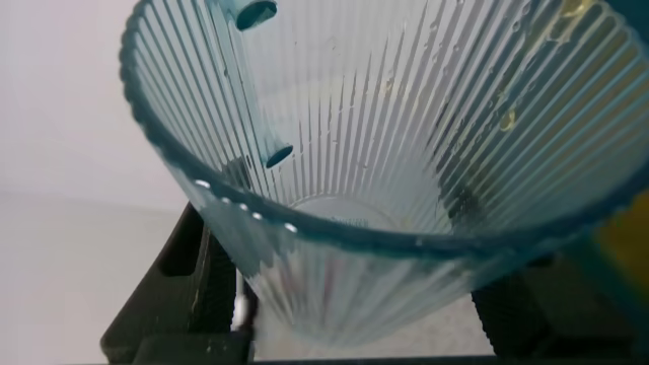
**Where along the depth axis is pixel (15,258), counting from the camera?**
43.6 centimetres

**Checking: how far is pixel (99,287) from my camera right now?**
42.1 centimetres

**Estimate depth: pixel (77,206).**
48.6 centimetres

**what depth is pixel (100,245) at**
45.4 centimetres

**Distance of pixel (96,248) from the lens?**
45.1 centimetres

